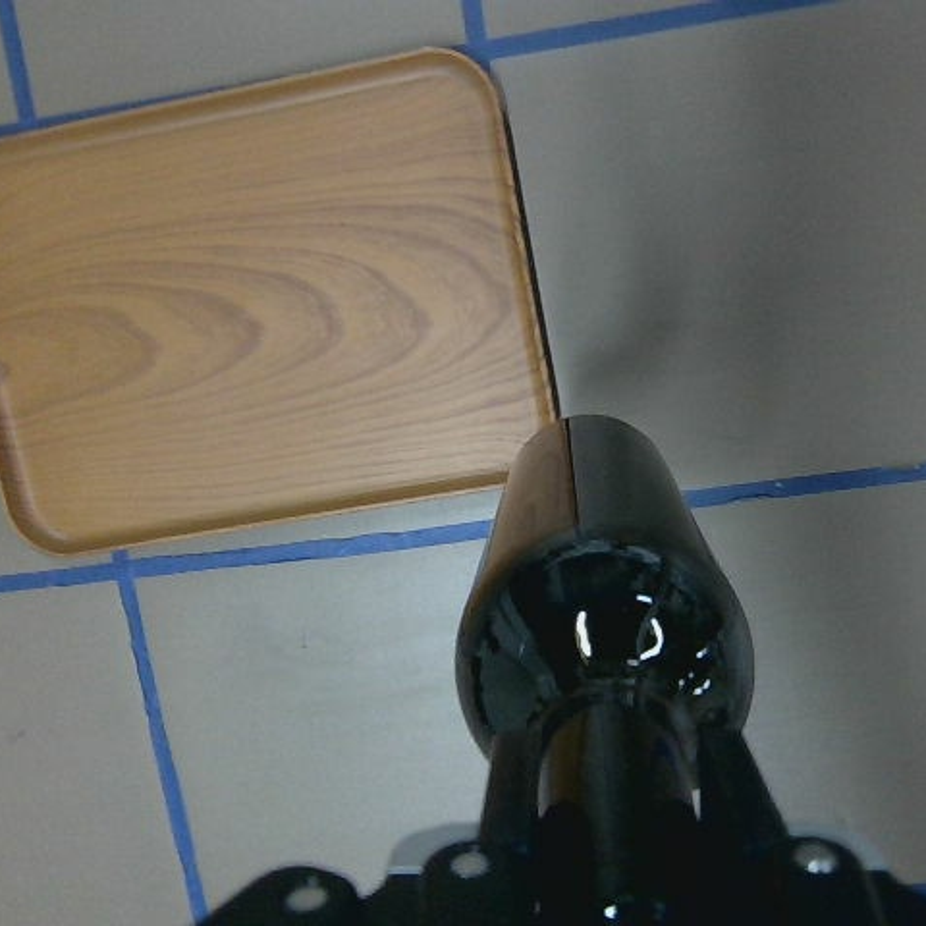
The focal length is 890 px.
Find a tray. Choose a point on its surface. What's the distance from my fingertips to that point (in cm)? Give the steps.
Where the fingertips would meet: at (616, 786), depth ≈ 16.0 cm
Tray: at (244, 307), depth ≈ 47.3 cm
Forward = object depth − fingertip depth = 47.3 − 16.0 = 31.3 cm
Right of the fingertips ≈ -17.4 cm
Down from the fingertips ≈ -14.0 cm
Distance = √(forward² + right² + down²) = √(31.3² + (-17.4)² + (-14.0)²) = 38.5 cm
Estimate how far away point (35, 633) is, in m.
0.513
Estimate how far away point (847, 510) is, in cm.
47.2
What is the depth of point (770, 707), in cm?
49.1
